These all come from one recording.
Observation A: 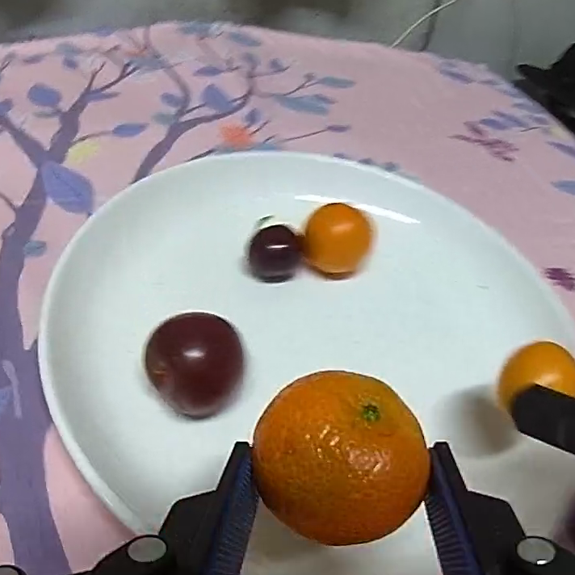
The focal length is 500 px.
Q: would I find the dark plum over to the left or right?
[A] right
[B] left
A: [B] left
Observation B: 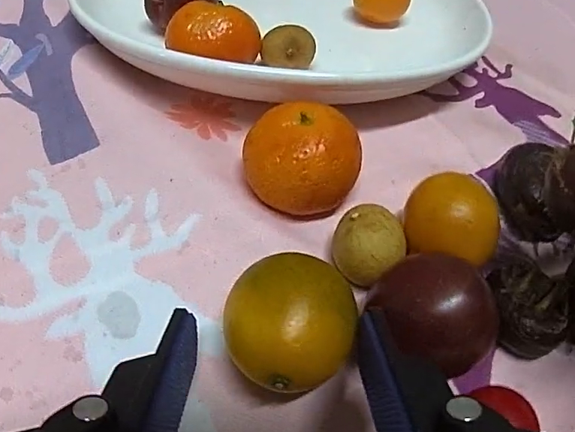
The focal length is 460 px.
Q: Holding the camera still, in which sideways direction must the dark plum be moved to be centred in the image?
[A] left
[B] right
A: [A] left
